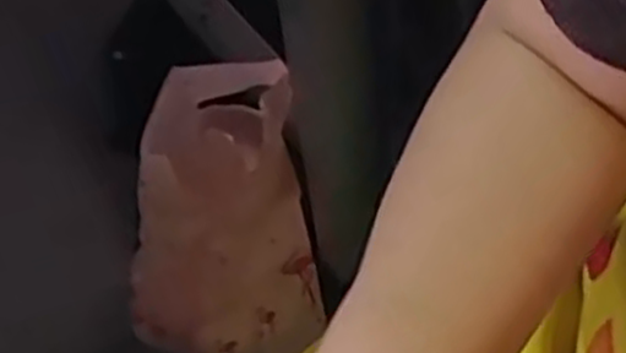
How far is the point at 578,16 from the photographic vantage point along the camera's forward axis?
303 millimetres

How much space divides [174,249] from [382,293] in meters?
0.630

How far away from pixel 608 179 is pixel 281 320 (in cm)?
68.7

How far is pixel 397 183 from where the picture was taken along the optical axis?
316 millimetres

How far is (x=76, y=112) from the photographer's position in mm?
1642

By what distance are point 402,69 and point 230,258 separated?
0.474 m

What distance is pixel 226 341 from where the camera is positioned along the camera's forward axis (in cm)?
94.9

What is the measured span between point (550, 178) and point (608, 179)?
3.6 centimetres

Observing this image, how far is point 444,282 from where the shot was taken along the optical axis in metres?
0.261

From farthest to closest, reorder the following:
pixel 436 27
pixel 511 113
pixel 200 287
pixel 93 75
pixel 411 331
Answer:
pixel 93 75 → pixel 436 27 → pixel 200 287 → pixel 511 113 → pixel 411 331

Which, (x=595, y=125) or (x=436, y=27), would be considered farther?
(x=436, y=27)

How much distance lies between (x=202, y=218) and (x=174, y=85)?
0.418 ft

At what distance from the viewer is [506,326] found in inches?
10.66

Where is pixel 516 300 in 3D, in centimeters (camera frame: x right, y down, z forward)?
(6.1, 3.7, 27.4)

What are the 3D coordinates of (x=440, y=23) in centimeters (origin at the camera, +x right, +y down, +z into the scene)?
(17.8, -21.4, 128.6)

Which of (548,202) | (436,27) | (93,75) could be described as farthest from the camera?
(93,75)

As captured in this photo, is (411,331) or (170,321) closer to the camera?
(411,331)

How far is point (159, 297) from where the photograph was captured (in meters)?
0.921

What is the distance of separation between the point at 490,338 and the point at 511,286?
1.8 cm

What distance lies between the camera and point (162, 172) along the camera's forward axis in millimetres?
817

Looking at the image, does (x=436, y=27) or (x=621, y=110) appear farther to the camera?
(x=436, y=27)

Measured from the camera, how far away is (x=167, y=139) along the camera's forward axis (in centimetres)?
91.9

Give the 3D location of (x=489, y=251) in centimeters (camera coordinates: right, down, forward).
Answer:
(5.2, 2.2, 27.1)
